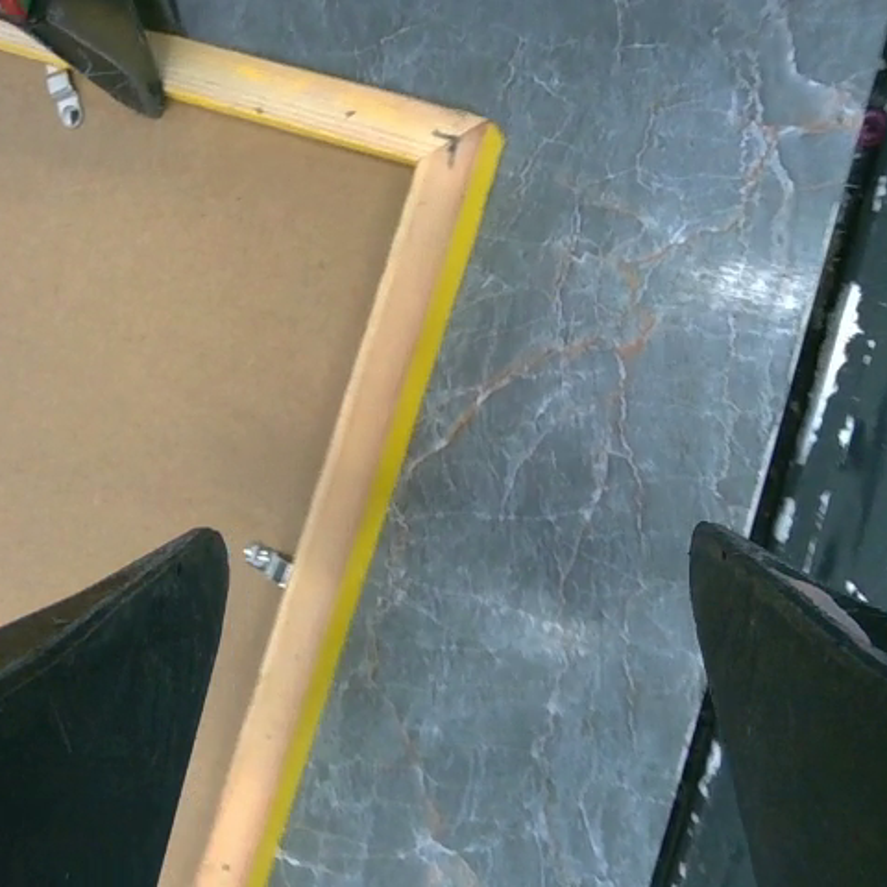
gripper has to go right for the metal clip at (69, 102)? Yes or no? No
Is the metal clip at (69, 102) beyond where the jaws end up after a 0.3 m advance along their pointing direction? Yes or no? No
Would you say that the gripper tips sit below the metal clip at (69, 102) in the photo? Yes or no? Yes
